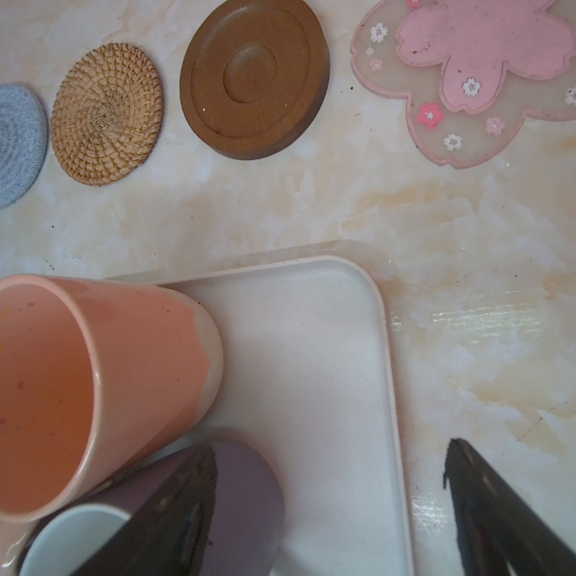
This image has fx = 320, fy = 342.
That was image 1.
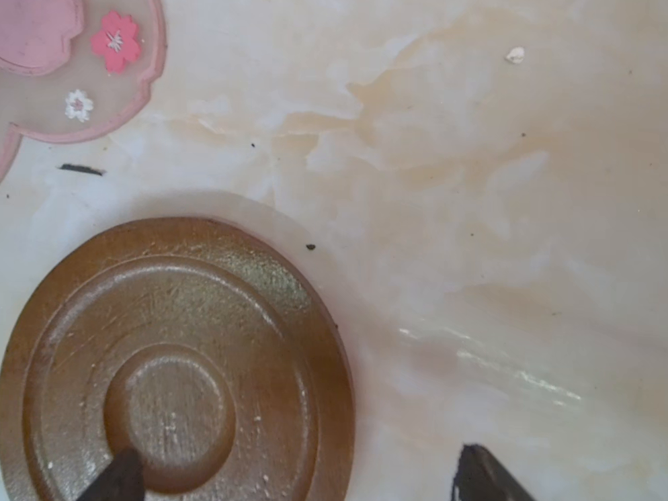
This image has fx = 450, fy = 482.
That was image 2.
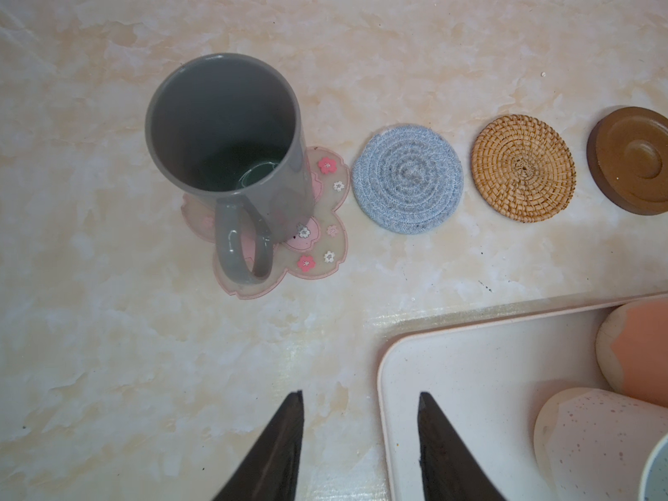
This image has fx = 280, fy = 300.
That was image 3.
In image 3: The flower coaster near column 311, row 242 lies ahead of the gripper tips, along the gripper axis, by 16.8 centimeters.
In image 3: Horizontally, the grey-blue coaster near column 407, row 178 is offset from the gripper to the right.
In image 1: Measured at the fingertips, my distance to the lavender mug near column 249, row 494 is 9.4 centimeters.
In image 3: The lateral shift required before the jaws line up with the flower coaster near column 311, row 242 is 4.5 centimeters left.
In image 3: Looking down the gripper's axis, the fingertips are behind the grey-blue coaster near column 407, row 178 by 20.7 centimeters.
